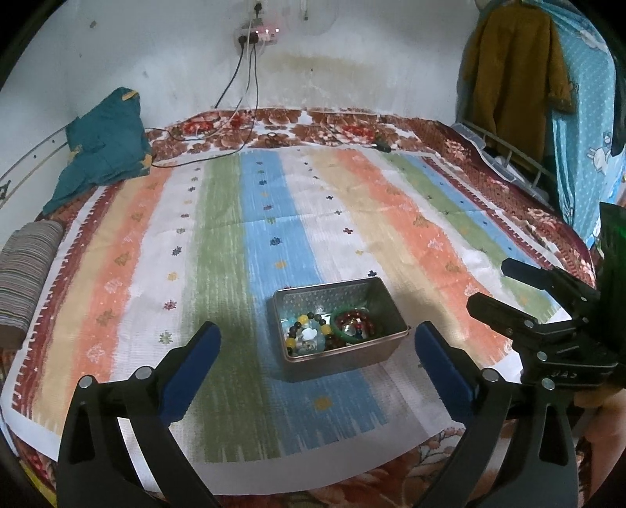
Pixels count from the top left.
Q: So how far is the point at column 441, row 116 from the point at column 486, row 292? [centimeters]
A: Approx. 121.3 cm.
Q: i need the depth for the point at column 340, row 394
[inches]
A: Approx. 9.7 in.
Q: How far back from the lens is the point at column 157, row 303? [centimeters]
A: Approx. 30.4 cm.
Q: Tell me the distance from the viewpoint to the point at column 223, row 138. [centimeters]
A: Approx. 77.9 cm.
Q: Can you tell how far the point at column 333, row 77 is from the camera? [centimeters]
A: Approx. 87.5 cm.
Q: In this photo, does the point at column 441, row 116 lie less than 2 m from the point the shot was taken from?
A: Yep.
